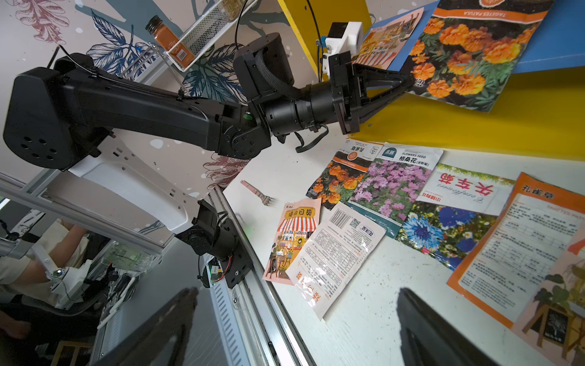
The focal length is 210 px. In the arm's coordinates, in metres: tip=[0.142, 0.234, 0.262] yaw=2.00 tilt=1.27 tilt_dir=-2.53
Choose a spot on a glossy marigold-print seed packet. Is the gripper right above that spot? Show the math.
Glossy marigold-print seed packet: at (470, 46)
Spot straight below the gripper: (399, 356)
Error right in the picture ≈ 0.201 m
Error up in the picture ≈ 0.264 m
Picture right, in the arm's axes = (cos(yaw), sin(yaw)) = (cos(2.00), sin(2.00)) = (-0.416, 0.909)
Picture up, in the arm's axes = (-sin(yaw), cos(yaw)) = (-0.909, -0.416)
Move = error right · picture right + error up · picture up = 0.201 · (-0.416, 0.909) + 0.264 · (-0.909, -0.416) = (-0.324, 0.073) m
Goal = tip + move = (0.142, 0.234) + (-0.324, 0.073) = (-0.182, 0.307) m
Distance to move = √((-0.324)² + 0.073²) = 0.332 m
Lined up (within 0.02 m)? 0.332 ≥ 0.02, so no
